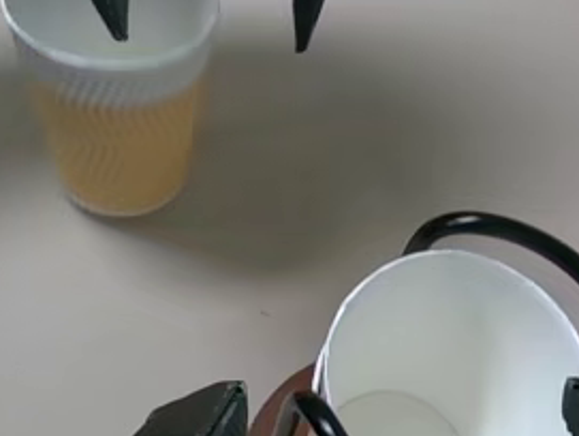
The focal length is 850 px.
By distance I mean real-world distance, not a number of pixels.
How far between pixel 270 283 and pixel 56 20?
128 millimetres

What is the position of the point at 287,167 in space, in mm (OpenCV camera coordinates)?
(-1, -21, 381)

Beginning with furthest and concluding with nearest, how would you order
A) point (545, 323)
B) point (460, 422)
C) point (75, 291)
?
point (75, 291), point (460, 422), point (545, 323)

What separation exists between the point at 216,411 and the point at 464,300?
0.170m

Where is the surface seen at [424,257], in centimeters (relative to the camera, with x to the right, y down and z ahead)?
(3.7, 1.1, 23.2)

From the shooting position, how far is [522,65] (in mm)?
431

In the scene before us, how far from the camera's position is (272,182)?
376mm

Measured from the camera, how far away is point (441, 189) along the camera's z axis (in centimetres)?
38.4

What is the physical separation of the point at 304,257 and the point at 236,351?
52mm

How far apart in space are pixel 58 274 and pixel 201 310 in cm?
5.9

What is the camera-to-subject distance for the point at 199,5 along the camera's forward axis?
30.5cm

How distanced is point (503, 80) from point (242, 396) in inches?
13.98

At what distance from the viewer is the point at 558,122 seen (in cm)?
41.4

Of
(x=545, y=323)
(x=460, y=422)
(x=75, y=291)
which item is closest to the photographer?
(x=545, y=323)

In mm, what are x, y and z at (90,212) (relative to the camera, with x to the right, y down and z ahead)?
(-83, -2, 358)

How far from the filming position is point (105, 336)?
0.331 meters

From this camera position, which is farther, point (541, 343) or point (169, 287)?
point (169, 287)

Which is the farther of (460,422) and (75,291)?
(75,291)

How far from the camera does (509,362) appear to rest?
24.9 centimetres

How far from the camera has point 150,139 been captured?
31.5cm

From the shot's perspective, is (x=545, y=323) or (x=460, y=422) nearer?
(x=545, y=323)

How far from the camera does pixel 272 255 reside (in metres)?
0.358

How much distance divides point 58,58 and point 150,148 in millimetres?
53
